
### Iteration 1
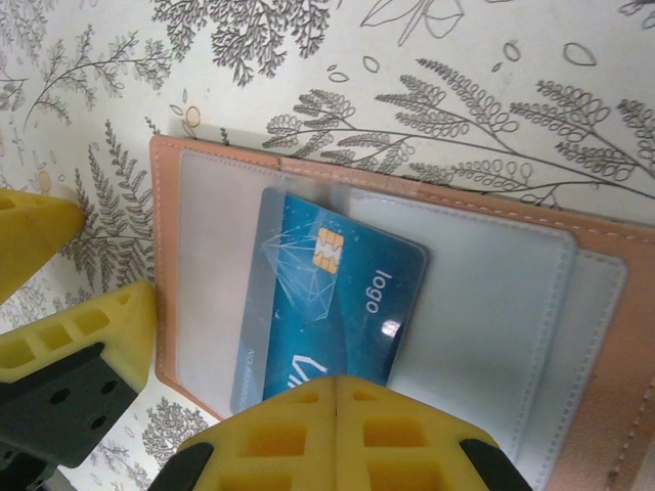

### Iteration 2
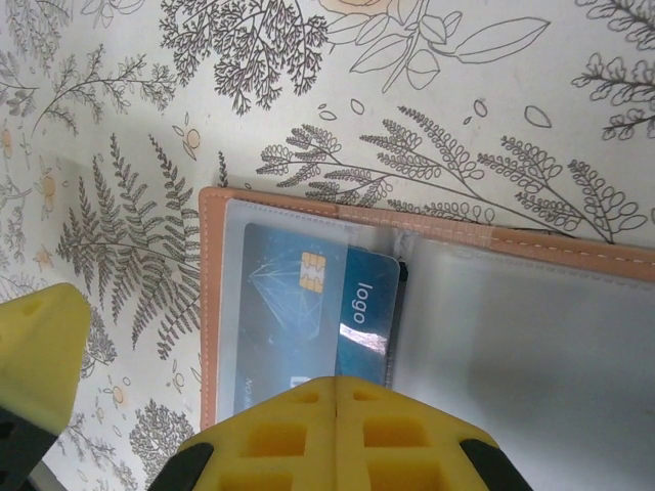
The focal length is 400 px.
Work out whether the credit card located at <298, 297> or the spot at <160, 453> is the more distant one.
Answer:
spot at <160, 453>
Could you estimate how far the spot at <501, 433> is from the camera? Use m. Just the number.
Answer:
0.104
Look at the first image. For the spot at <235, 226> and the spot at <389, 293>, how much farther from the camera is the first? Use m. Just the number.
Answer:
0.029
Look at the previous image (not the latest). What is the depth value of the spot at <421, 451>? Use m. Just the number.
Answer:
0.060
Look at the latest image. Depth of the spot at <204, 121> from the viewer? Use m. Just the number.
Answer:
0.150
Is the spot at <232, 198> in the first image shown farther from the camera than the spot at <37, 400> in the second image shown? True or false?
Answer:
True.
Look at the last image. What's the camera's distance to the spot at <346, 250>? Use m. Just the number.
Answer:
0.113
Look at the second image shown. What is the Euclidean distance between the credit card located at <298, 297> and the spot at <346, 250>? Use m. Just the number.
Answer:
0.024
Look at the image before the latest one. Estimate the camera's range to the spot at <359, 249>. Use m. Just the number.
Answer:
0.109
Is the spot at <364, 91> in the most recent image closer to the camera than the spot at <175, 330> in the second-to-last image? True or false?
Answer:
True.
